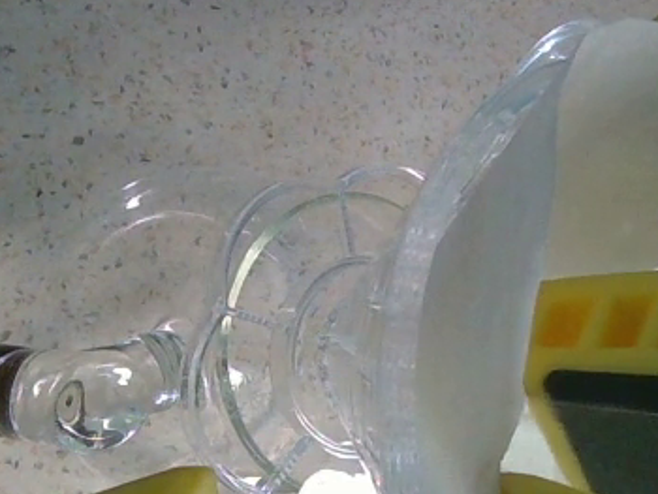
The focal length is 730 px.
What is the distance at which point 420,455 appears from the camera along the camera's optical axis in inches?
3.59

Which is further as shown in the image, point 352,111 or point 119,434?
point 352,111

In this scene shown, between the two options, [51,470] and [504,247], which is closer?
[504,247]

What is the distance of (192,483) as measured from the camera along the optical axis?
83 mm

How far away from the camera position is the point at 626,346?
0.106 metres

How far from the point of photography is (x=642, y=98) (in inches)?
4.66

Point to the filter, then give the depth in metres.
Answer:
(623,205), 0.141 metres

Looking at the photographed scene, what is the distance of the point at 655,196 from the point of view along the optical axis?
0.457ft

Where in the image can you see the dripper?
(303, 412)

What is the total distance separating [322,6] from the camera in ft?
1.038

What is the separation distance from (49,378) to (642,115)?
12.3 cm

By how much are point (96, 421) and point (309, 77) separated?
0.197 metres

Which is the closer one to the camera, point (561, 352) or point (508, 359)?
point (508, 359)

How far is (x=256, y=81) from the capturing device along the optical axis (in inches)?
11.67

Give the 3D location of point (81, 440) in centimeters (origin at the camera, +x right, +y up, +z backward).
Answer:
(-5.1, -4.0, -15.1)

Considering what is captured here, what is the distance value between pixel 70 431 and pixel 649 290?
113 mm

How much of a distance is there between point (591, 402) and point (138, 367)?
0.094m

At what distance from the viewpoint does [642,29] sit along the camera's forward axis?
105 mm

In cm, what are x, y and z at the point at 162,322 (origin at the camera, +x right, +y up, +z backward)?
(-6.1, -2.7, -26.9)
